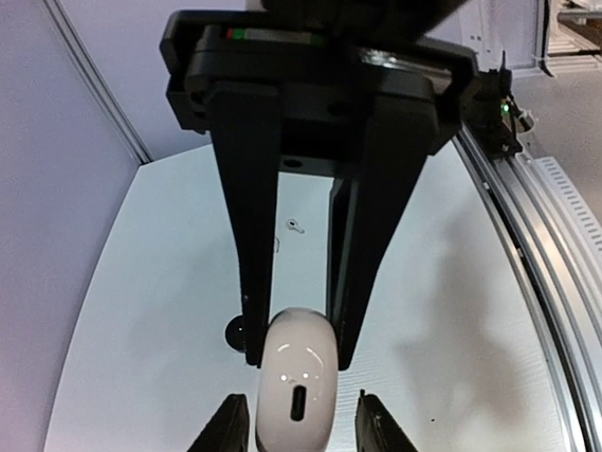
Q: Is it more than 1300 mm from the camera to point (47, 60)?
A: no
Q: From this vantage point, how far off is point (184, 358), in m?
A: It's about 0.451 m away.
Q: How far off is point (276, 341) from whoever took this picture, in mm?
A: 89 mm or so.
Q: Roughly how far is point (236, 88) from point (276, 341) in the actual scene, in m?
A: Approximately 0.067 m.
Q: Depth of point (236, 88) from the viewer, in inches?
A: Around 3.5 in.
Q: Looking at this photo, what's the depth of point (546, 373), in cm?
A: Looks like 31.1 cm.
